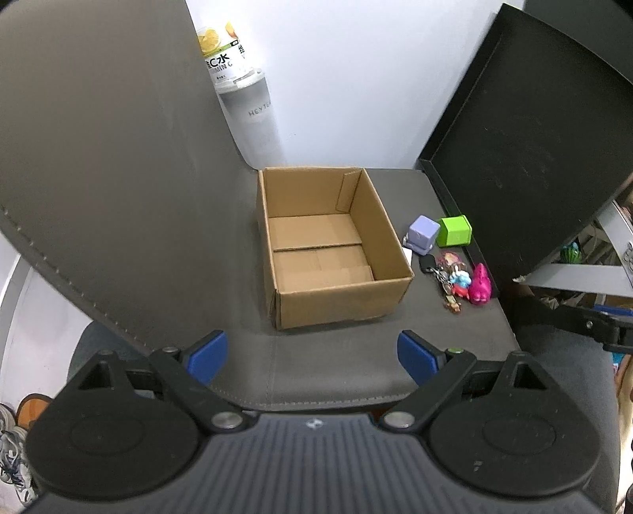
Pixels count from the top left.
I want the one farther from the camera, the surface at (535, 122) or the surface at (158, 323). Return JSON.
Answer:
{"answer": "surface at (535, 122)"}
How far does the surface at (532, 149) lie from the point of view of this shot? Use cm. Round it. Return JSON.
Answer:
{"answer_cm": 31}
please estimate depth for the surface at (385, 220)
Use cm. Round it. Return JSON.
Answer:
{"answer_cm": 33}
